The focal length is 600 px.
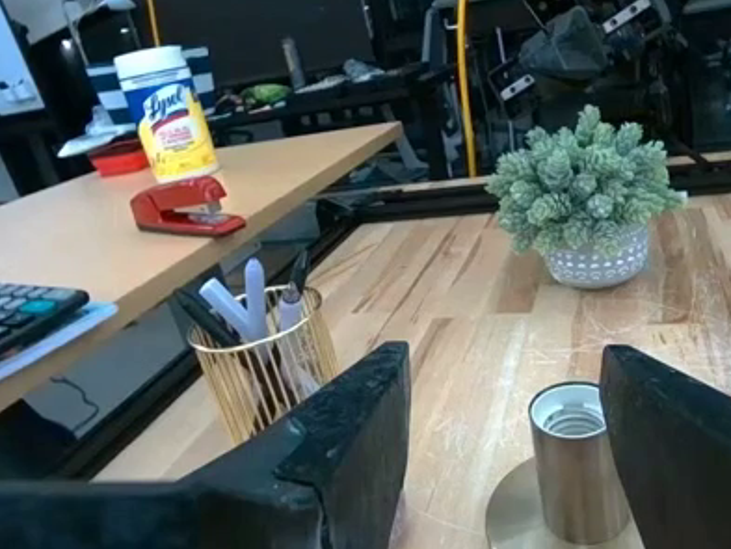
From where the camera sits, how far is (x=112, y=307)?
1.644 feet

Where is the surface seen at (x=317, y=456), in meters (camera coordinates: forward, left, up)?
(0.067, 0.005, -0.020)

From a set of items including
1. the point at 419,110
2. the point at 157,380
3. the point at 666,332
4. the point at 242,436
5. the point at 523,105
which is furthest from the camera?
the point at 419,110

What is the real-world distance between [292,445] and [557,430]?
188 mm

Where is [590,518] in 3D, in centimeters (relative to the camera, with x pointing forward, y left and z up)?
(24.3, -9.4, -10.2)

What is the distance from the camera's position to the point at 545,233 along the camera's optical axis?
1.490 ft

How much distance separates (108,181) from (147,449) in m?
0.840

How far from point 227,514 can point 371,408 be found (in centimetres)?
4.1

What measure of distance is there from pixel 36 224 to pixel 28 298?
0.501 metres

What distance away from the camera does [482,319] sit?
0.487 metres

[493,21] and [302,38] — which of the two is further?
[302,38]

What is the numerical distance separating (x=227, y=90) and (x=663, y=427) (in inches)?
100.50

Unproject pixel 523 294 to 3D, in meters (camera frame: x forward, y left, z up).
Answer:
(0.512, -0.138, -0.018)

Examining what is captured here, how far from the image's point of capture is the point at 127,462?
427 mm

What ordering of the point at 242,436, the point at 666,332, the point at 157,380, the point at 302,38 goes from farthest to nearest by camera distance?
the point at 302,38
the point at 157,380
the point at 666,332
the point at 242,436

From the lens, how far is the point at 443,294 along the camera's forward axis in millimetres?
551

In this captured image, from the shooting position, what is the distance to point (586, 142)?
1.504 feet

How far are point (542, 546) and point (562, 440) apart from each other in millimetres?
61

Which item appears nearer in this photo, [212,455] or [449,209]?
[212,455]

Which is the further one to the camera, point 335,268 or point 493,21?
point 493,21

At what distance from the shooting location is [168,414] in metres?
0.474

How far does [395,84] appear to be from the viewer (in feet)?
6.379

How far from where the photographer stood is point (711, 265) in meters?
0.476
